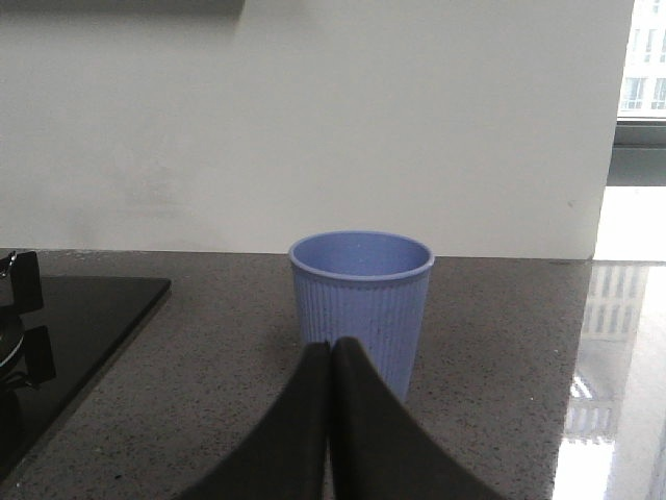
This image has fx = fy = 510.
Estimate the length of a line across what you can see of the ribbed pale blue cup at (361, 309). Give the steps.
Physical span ≈ 7.0 cm
Edge pixels: (296, 297), (420, 321)
Span in the image = √((420 − 296)² + (321 − 297)²) = 126 px
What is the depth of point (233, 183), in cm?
58.2
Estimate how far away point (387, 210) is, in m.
0.590
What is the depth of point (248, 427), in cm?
30.9
